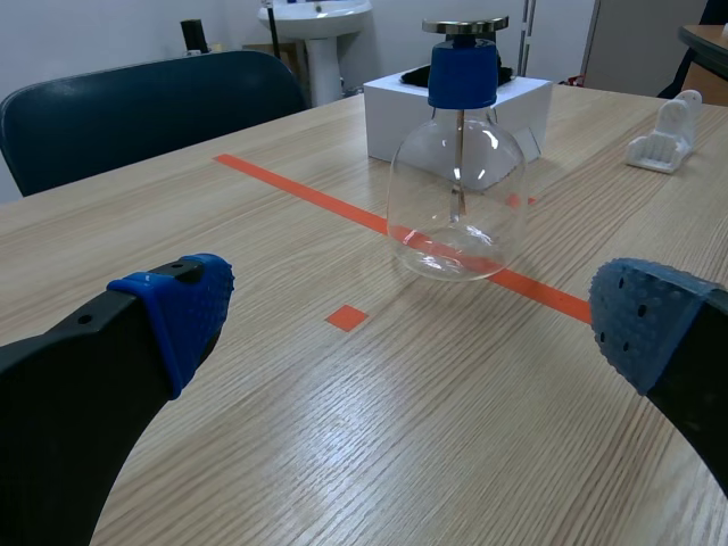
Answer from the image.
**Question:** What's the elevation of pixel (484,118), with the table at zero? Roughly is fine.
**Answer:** 10cm

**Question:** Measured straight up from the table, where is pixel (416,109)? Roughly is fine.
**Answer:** 6cm

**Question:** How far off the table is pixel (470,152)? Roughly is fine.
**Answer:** 9cm

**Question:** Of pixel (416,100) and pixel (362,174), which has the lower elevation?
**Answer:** Pixel (362,174)

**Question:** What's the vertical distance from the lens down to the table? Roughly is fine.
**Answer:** 18cm

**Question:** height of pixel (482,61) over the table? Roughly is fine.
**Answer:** 14cm

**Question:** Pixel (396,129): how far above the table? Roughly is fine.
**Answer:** 4cm

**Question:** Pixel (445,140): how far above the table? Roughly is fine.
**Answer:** 9cm

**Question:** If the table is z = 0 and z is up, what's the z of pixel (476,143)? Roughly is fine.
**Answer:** 9cm

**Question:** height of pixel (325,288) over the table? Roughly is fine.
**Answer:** 0cm

